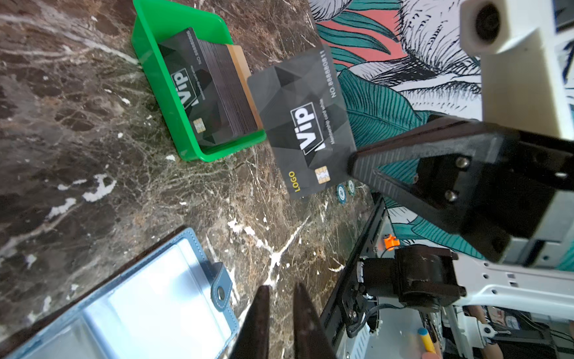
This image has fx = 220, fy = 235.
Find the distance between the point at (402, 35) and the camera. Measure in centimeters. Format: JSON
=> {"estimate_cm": 54.1}
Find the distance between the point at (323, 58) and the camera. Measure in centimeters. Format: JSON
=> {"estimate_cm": 13.2}
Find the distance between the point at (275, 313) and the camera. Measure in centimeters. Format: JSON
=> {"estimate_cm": 26.0}
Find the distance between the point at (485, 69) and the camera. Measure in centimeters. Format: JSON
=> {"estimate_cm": 14.4}
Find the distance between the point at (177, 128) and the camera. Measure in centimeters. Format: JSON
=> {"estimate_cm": 18.0}
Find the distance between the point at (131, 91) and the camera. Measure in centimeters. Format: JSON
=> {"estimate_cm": 18.0}
